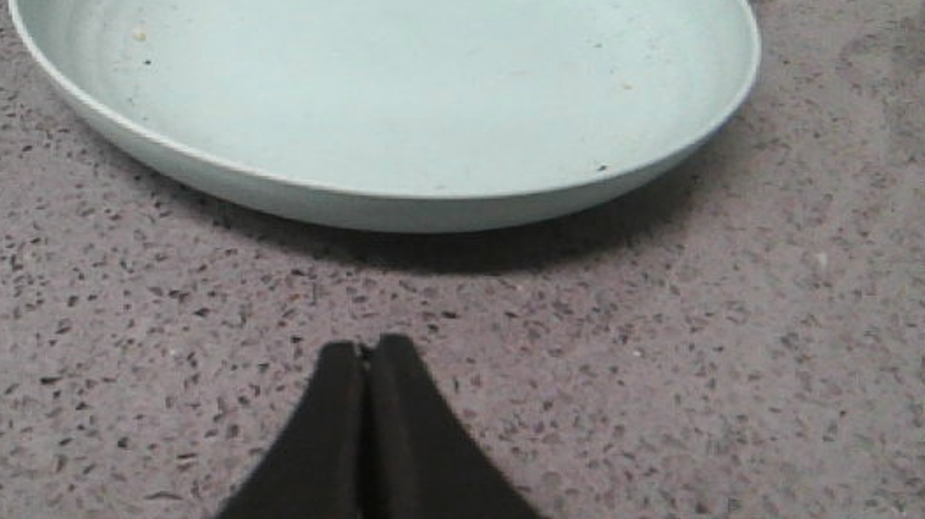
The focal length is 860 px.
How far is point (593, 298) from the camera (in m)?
0.189
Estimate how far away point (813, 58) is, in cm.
28.1
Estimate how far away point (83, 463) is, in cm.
14.8
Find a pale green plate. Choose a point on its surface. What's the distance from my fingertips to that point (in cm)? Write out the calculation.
Where the fingertips would meet: at (383, 403), depth ≈ 11.7 cm
Pale green plate: at (364, 37), depth ≈ 26.2 cm
Ahead = object depth - fingertip depth = 26.2 - 11.7 = 14.5 cm
Right of the fingertips ≈ -0.5 cm
Down from the fingertips ≈ -7.2 cm
Total distance = sqrt(ahead^2 + right^2 + down^2) = sqrt(14.5^2 + (-0.5)^2 + (-7.2)^2) = 16.2 cm
